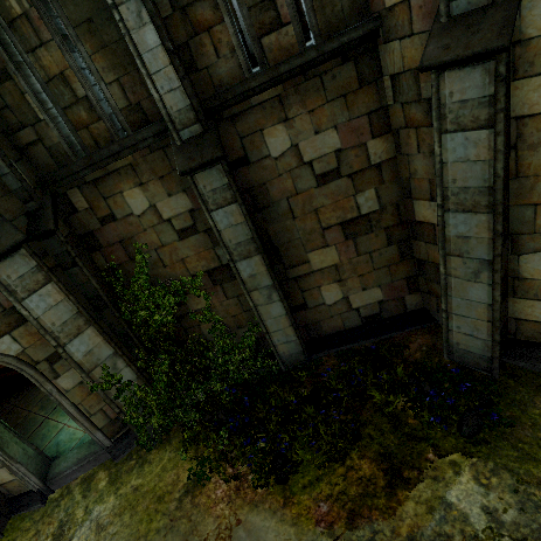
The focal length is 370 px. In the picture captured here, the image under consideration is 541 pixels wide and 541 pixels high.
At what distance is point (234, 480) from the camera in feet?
22.8

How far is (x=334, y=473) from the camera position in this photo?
6416 millimetres

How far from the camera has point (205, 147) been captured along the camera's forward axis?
6638 mm

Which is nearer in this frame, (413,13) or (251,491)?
(413,13)

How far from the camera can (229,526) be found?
627cm

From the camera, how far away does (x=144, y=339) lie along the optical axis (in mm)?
8814

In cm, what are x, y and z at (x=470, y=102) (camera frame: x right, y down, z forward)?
(259, -216, 521)

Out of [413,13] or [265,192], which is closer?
[413,13]

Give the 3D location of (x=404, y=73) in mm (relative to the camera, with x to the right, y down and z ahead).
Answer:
(2099, -3078, 6291)

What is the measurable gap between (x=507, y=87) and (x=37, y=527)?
1204cm

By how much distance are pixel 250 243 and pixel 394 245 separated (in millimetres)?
3030

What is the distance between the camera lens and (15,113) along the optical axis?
6.92m

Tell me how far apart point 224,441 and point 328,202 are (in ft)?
17.5

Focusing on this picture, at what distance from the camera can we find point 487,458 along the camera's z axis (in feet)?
19.0

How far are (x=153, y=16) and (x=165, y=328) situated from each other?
5.90 meters

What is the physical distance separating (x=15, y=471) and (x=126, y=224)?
247 inches

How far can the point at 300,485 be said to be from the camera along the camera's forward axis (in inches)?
254

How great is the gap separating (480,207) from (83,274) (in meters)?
7.45

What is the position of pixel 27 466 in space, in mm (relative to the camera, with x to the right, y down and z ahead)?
(-5745, 4641, 8211)

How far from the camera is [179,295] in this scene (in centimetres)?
855

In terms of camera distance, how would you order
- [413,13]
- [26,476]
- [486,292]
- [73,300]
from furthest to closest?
[26,476], [73,300], [486,292], [413,13]

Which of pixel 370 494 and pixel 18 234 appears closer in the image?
pixel 370 494

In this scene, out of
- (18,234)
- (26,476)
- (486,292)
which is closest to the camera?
(486,292)
